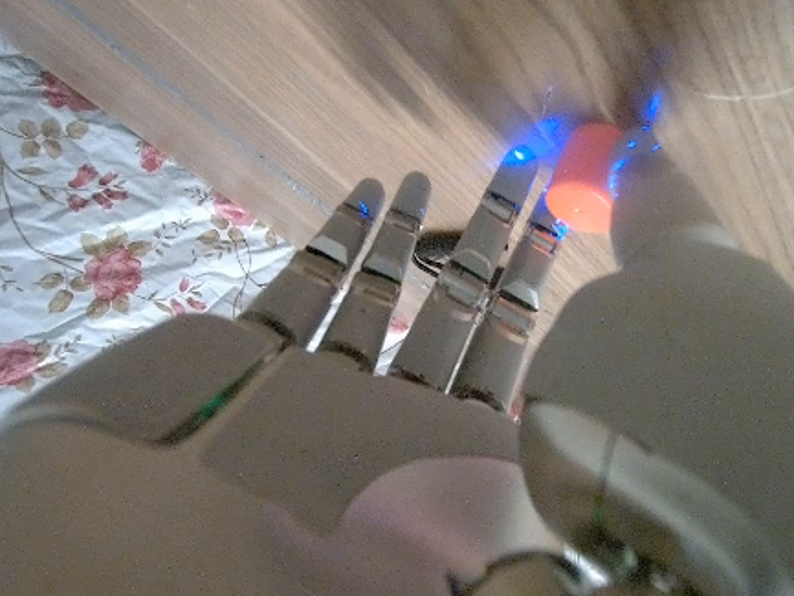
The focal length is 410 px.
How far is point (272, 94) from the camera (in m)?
0.236
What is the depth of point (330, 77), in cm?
19.3
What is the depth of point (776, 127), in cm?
11.0
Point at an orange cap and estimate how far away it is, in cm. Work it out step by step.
Location: (580, 200)
Edge pixels: (575, 230), (590, 123)
Size in the image = √((590 - 575)² + (230 - 123)²) = 108 px
Real size ≈ 3.3 cm
Depth = focal length × real size / size in the image = 410 × 3.3 / 108 = 12.5 cm
